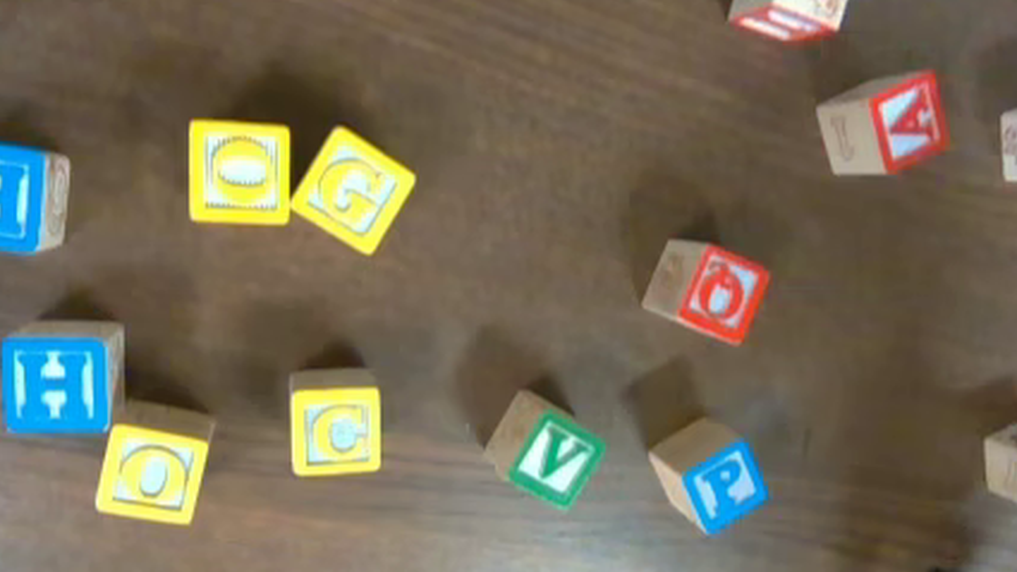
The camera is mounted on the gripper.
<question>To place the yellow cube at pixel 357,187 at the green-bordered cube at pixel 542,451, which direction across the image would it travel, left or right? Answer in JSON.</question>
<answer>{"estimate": "right"}</answer>
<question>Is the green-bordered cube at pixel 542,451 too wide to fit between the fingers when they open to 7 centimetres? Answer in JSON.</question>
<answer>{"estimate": false}</answer>
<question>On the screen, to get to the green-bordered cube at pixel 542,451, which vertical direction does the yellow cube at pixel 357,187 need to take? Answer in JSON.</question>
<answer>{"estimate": "down"}</answer>
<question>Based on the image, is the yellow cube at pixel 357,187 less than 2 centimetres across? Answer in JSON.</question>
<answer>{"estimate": false}</answer>
